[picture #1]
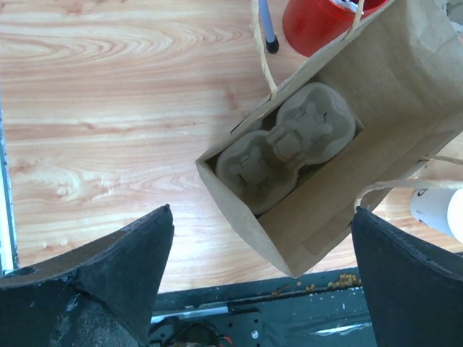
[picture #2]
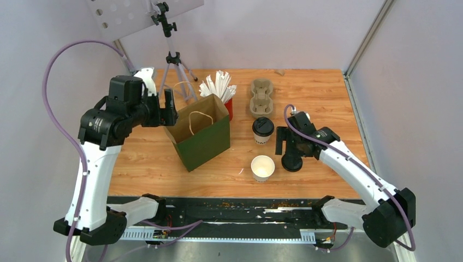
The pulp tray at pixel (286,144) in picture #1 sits 17.8 inches from the camera.
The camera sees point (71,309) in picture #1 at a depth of 2.9 inches.
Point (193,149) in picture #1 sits 19.0 inches from the camera.
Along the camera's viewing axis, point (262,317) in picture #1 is 19.3 inches out.
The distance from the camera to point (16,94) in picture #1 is 18.6 inches.
